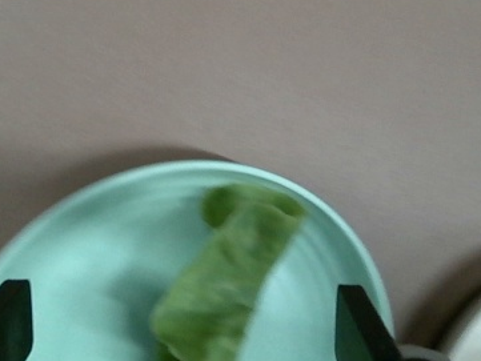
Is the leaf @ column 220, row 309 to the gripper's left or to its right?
Right

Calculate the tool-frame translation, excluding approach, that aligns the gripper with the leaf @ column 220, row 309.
Right: 1.2 centimetres; down: 2.9 centimetres

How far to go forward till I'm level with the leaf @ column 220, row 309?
About 5.9 centimetres

